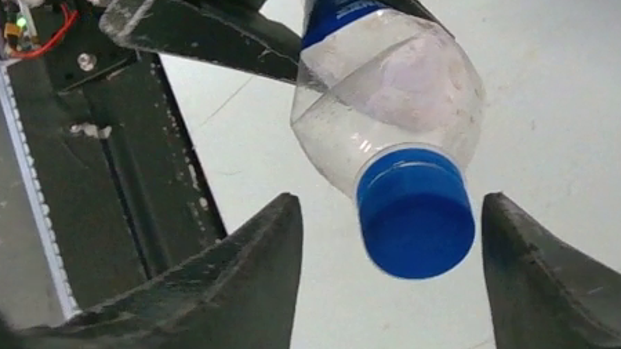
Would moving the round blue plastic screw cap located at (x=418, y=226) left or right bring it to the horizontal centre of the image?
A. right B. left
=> B. left
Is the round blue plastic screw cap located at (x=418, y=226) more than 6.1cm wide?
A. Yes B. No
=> B. No
